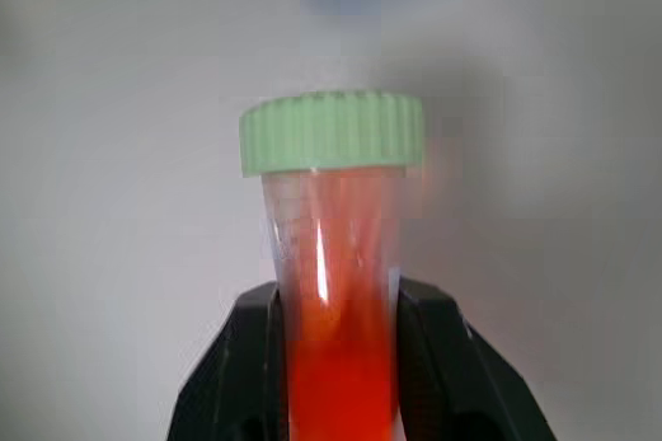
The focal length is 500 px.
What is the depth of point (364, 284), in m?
0.087
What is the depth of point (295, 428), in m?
0.091
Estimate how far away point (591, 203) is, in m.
0.133
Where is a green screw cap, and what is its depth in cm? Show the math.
Pixel: (329, 130)
Endpoints: (241, 136), (423, 124)
Size in pixels = sqrt((423 - 241)**2 + (136 - 124)**2) = 182 px
Physical size ~ 3.2 cm
Depth = focal length * physical size / size in pixels = 500 * 3.2 / 182 = 8.8 cm
